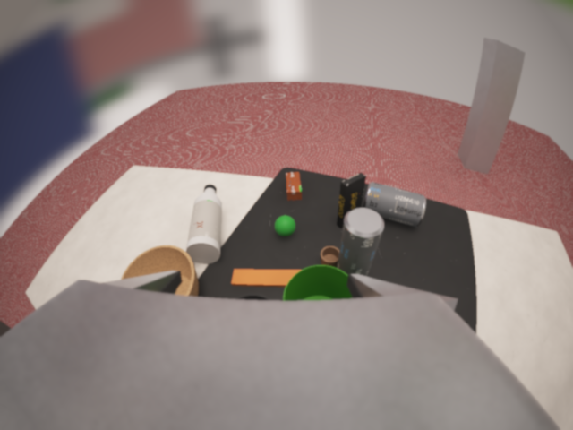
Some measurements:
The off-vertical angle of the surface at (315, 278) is 0 degrees.
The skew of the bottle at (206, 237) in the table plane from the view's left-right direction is 81 degrees.
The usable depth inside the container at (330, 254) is 19 mm.
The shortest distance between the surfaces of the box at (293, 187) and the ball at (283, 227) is 75 mm.
